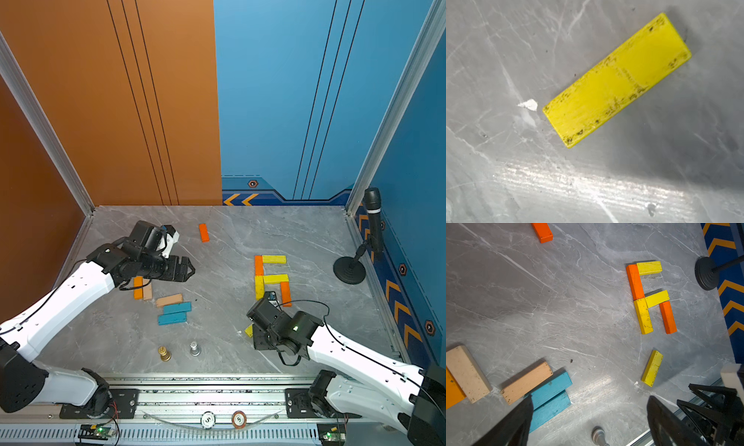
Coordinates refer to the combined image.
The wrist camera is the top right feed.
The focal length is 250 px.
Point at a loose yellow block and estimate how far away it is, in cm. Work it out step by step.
Pixel: (617, 80)
Endpoints: (553, 128), (678, 33)
Apparent span = sqrt((678 - 553)**2 + (128 - 33)**2) = 157 px
Real span ~ 9.0 cm
Distance from the camera = focal length * real span / apparent span = 250 * 9.0 / 157 = 14.3 cm
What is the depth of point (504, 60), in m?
0.168
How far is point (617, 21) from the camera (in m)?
0.157
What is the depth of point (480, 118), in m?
0.174
